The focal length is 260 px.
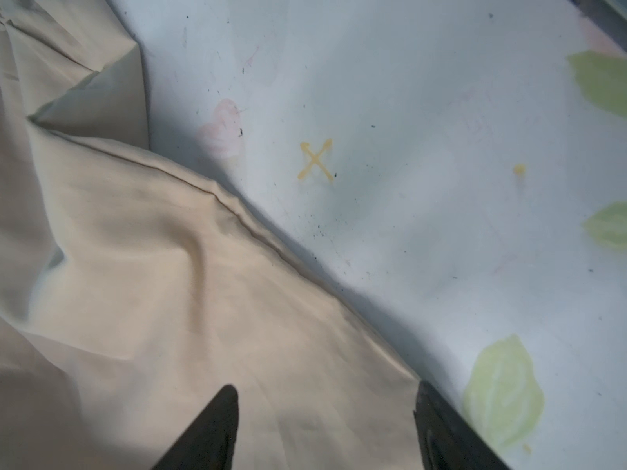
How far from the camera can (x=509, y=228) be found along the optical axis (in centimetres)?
11.5

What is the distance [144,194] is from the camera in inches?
6.25

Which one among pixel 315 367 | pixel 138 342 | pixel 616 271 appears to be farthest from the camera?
pixel 138 342

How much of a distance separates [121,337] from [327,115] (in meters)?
0.183

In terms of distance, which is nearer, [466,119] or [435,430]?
[435,430]

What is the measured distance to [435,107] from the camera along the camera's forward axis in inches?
4.93

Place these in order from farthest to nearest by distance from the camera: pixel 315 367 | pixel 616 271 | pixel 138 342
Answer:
pixel 138 342, pixel 315 367, pixel 616 271

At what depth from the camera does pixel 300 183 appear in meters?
0.149

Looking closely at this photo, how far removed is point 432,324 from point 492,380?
0.111ft

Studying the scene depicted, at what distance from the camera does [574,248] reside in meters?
0.107

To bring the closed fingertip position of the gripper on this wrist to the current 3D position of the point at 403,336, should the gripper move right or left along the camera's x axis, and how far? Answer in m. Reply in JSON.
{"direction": "right", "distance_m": 0.044}

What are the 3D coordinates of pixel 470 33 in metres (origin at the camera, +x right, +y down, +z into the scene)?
(0.071, -0.085, 0.120)

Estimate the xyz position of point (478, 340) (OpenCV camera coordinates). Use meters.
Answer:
(0.077, 0.046, 0.119)

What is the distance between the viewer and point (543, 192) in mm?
111

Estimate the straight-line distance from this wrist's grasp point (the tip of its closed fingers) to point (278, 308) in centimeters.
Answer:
6.6

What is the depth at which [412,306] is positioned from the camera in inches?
5.09

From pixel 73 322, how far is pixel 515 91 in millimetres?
267

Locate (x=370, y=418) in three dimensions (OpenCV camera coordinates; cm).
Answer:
(3.0, 9.1, 13.7)

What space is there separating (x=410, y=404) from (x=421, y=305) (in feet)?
0.156

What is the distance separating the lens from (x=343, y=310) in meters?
0.141

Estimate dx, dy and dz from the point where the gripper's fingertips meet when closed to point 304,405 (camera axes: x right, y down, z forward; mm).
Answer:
(-7, 38, 57)

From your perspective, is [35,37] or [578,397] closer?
[578,397]

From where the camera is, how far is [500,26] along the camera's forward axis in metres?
0.116

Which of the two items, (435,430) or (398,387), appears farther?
(398,387)

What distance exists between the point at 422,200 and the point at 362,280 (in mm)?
48

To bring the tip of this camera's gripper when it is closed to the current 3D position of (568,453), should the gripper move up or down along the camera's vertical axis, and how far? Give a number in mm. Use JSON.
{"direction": "down", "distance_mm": 35}
